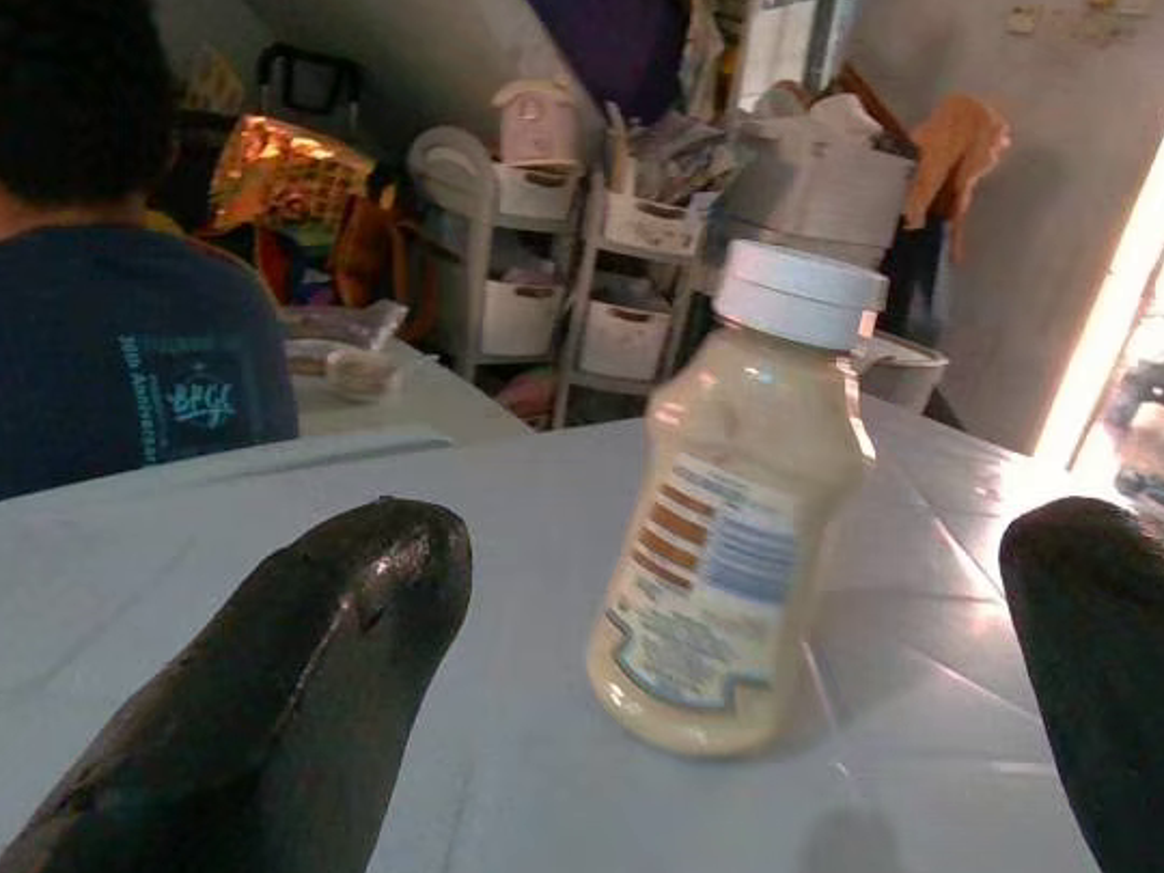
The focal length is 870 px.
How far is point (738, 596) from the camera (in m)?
0.21
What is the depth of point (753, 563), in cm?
21.3
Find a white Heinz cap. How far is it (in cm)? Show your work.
Position in the image: (807, 298)
Edge pixels: (724, 275), (861, 314)
Apparent size = sqrt((861 - 724)^2 + (314 - 275)^2) = 142 px
Actual size: about 3.4 cm
Depth = focal length * actual size / apparent size = 870 * 3.4 / 142 = 20.8 cm
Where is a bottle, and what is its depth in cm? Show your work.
Position in the image: (757, 445)
Edge pixels: (656, 745), (819, 258)
Apparent size = sqrt((819 - 656)^2 + (745 - 258)^2) = 514 px
Actual size: about 13.0 cm
Depth = focal length * actual size / apparent size = 870 * 13.0 / 514 = 22.0 cm
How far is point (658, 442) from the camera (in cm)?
22.3
